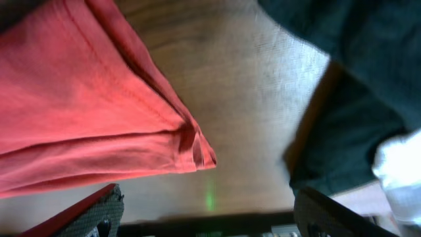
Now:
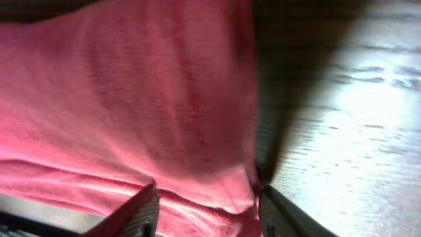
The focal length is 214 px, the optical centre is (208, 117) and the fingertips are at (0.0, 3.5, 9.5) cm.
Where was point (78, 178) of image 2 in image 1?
[67, 147]
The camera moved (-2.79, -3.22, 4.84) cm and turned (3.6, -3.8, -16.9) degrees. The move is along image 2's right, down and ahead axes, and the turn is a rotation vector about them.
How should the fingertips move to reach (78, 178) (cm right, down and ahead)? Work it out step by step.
Match in image 1: (67, 147)
Lens distortion: small
With the camera's turn undone = (67, 147) rotated by (-3.6, 3.8, 16.9) degrees = (81, 120)
Shift in y = 120 - 178 = -58 px
Pixels from centre = 120 - 117 = 3 px
Depth = (focal length * move down - pixels from centre * move ahead) / shift = (214 * (-3.22) - 3 * 4.84) / (-58) = (-689.08 - 14.52) / (-58) = -703.6 / (-58) = 12.1 cm
Right of the camera = (x - centre x) * depth / focal length = (78 - 208) * 12.1 / 214 = -7.4 cm
Down from the camera = (y - centre y) * depth / focal length = (178 - 117) * 12.1 / 214 = 3.4 cm
Offset = (right, down, depth) - fingertips = (-7.4, 3.4, 12.1) - (0.0, 3.5, 9.5) = (-7.4, -0.1, 2.6) cm
Between the fingers? no
